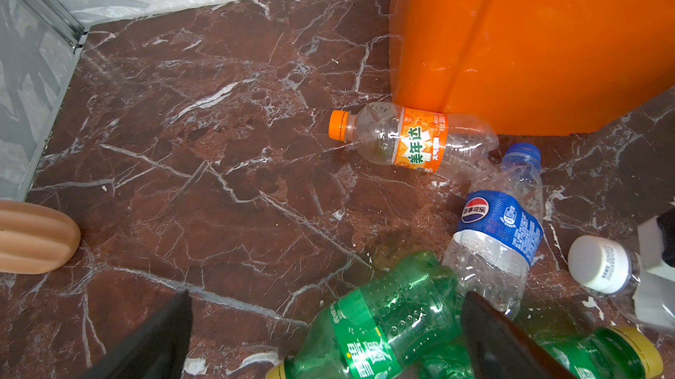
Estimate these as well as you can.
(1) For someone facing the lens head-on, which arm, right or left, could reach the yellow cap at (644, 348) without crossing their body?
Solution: Left
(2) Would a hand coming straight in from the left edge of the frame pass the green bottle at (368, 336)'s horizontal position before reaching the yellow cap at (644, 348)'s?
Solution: Yes
